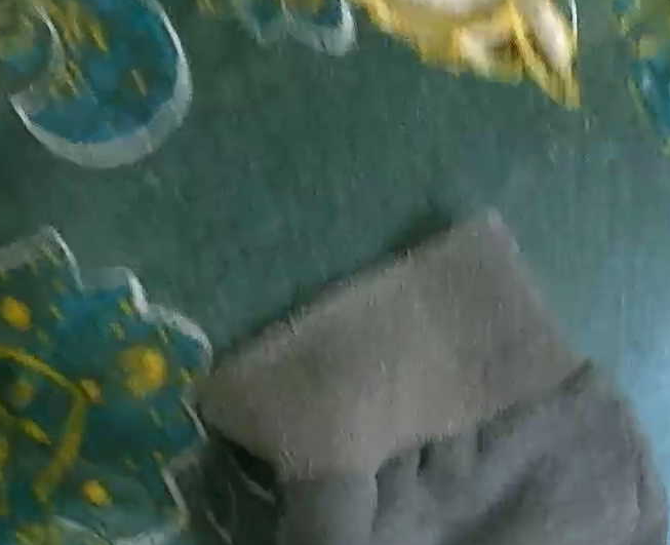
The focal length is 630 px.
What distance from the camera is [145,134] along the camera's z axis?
17.4 centimetres

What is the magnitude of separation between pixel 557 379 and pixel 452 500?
0.05 metres

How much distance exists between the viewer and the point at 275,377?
0.17 m

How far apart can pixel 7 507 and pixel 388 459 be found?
108 mm

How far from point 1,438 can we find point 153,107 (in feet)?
0.34

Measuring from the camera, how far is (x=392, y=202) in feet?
0.62

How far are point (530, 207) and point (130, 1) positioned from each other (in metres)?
0.14

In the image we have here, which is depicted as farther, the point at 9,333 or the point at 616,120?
the point at 616,120

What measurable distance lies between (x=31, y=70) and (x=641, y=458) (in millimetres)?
235

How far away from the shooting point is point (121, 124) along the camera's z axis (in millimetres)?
173

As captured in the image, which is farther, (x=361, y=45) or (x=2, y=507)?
(x=361, y=45)

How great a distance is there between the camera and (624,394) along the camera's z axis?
205 mm

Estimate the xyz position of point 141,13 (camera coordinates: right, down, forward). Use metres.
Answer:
(-0.058, -0.083, 0.179)

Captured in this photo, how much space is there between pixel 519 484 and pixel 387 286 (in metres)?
0.07

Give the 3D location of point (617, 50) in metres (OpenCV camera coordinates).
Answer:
(0.113, -0.095, 0.228)

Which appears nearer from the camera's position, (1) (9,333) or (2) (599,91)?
(1) (9,333)

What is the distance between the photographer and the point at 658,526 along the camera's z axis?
19.2 cm

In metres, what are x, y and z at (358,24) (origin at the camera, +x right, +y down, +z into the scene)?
(0.008, -0.082, 0.196)

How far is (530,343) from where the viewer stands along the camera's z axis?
18.9 cm

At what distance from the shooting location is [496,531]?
17.2cm

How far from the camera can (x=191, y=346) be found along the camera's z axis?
0.552 ft
